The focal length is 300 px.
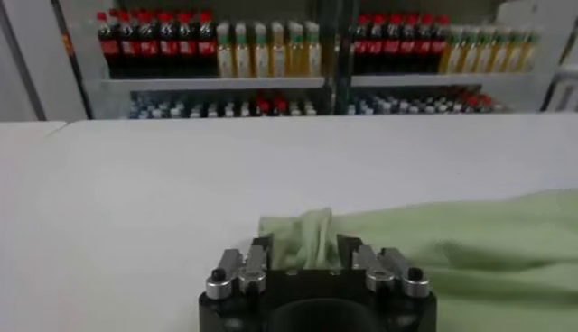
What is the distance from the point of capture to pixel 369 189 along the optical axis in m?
0.371

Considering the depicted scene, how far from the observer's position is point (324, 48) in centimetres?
121.0

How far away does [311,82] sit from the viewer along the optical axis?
124.4 cm

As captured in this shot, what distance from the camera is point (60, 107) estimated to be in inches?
68.21

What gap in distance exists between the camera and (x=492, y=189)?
376 millimetres

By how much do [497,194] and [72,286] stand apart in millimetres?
464

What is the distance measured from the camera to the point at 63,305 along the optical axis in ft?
0.778

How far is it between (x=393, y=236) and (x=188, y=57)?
1.137 m

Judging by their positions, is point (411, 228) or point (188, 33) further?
point (188, 33)

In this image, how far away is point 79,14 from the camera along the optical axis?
3.530 feet

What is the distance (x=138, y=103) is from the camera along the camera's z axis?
1.391m

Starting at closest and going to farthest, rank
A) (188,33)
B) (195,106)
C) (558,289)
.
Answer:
(558,289) → (188,33) → (195,106)

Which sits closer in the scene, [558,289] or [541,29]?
[558,289]

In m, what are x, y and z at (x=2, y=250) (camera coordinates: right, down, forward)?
(-0.280, 0.078, 0.284)

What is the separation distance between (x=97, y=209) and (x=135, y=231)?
65 millimetres

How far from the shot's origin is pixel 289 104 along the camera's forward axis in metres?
1.396

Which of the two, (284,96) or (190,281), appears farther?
(284,96)

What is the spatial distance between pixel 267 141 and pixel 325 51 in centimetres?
86.0

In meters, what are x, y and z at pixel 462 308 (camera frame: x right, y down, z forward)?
(0.132, 0.107, 0.227)

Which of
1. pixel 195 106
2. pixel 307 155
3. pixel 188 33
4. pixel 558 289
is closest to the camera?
pixel 558 289

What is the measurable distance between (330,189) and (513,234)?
0.627ft

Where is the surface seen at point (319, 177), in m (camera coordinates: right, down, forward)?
(0.036, 0.011, 0.393)

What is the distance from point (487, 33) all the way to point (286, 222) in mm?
1434
